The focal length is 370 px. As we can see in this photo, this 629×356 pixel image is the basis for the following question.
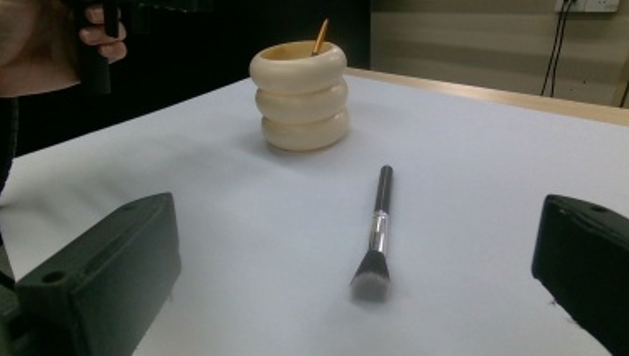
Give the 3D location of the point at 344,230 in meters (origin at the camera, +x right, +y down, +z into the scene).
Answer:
(0.023, 0.041, 0.281)

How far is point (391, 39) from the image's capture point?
1701mm

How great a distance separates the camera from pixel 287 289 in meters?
0.238

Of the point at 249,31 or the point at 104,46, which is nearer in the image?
the point at 104,46

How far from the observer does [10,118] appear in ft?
1.091

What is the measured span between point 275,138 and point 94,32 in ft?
0.609

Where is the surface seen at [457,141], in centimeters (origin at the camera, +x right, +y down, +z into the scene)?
(15.0, -3.8, 37.9)

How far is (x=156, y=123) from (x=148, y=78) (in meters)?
0.471

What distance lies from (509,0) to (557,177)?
130.2cm

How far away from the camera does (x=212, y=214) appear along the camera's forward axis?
12.64 inches

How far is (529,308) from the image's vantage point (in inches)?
8.01

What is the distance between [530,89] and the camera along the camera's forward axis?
4.576ft

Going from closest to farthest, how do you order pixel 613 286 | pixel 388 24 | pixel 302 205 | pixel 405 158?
1. pixel 613 286
2. pixel 302 205
3. pixel 405 158
4. pixel 388 24

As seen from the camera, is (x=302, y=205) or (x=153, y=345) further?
(x=302, y=205)

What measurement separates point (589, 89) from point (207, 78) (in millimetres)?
1308

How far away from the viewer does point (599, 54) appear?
3.974 ft

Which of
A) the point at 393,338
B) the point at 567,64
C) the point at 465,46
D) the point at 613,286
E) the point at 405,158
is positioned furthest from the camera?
the point at 465,46

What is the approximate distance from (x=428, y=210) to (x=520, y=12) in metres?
1.363

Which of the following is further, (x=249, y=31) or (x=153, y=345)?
(x=249, y=31)

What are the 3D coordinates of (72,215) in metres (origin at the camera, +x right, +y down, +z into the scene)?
(-0.229, 0.036, 0.347)

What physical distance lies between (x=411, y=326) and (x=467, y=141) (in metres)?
0.235

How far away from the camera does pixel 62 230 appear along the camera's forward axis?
0.328m

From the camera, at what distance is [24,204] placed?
0.378 meters
